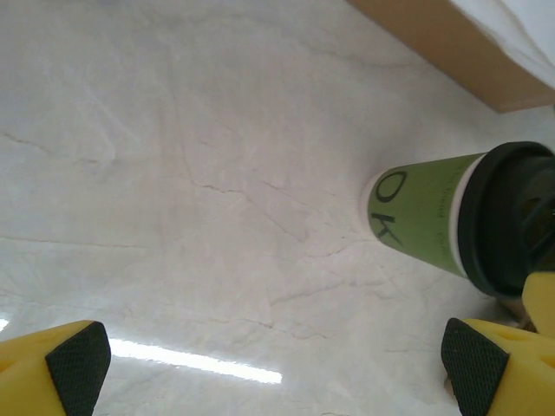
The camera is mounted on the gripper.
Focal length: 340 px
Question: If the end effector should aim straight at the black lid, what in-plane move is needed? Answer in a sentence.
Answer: Correction is 0.11 m to the right and 0.00 m up.

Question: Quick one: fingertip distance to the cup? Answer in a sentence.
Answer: I'd put it at 0.13 m.

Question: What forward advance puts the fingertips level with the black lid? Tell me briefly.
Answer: Approximately 0.08 m.

